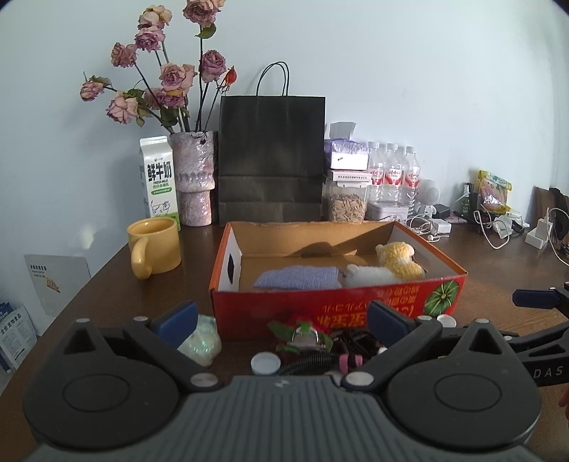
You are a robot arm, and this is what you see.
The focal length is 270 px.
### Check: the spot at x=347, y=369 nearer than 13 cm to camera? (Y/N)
N

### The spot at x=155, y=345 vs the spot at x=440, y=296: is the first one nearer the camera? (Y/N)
Y

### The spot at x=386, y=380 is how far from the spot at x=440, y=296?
30.0 cm

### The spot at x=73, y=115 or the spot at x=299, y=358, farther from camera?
the spot at x=73, y=115

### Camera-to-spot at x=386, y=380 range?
6.0 cm

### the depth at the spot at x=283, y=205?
65.1 cm

